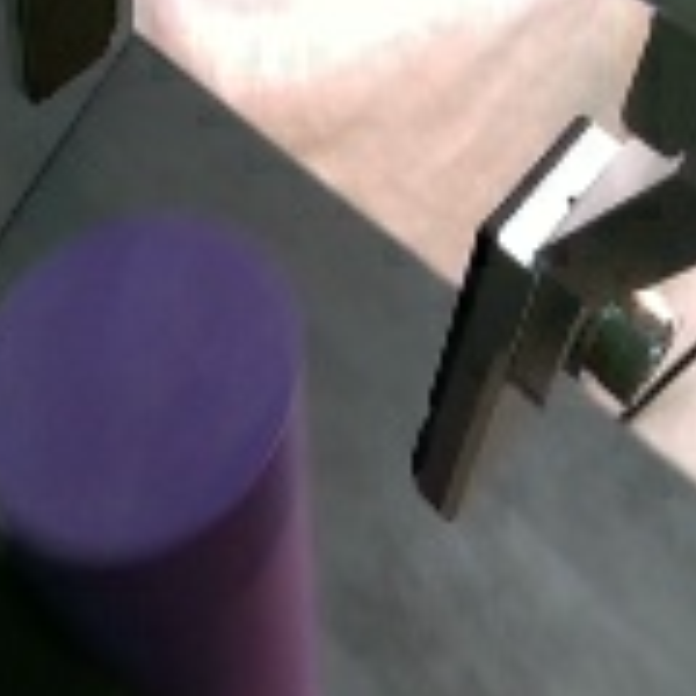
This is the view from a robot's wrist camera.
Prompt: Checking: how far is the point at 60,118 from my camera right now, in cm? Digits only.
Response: 52.5

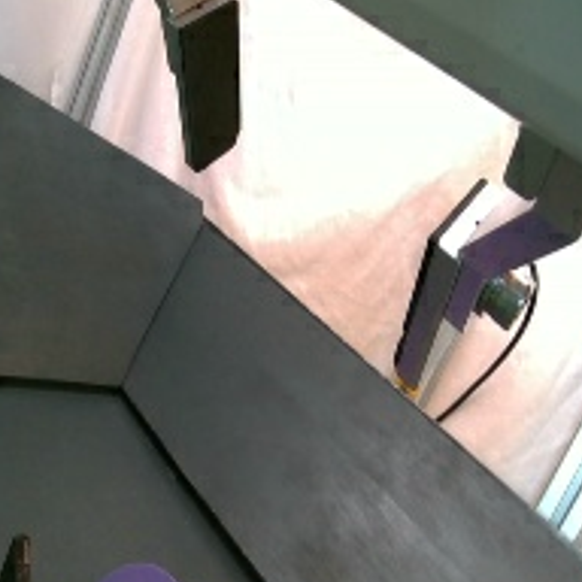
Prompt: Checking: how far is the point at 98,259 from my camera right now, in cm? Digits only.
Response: 48.0

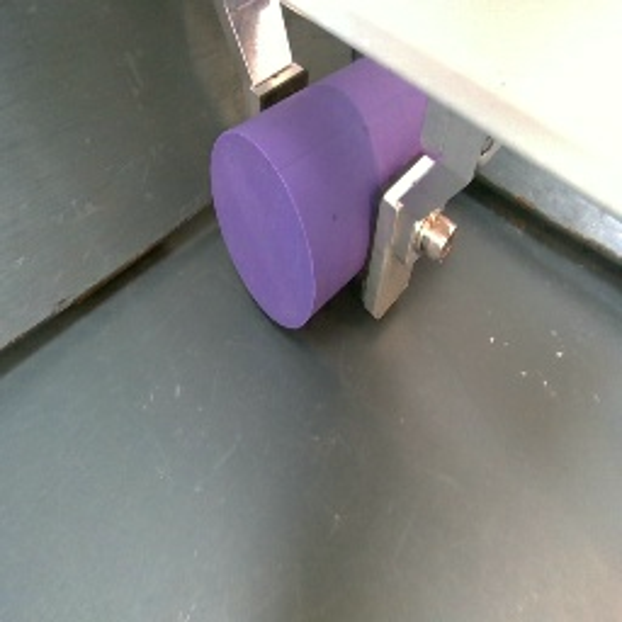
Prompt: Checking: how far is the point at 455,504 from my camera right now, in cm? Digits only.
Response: 11.0

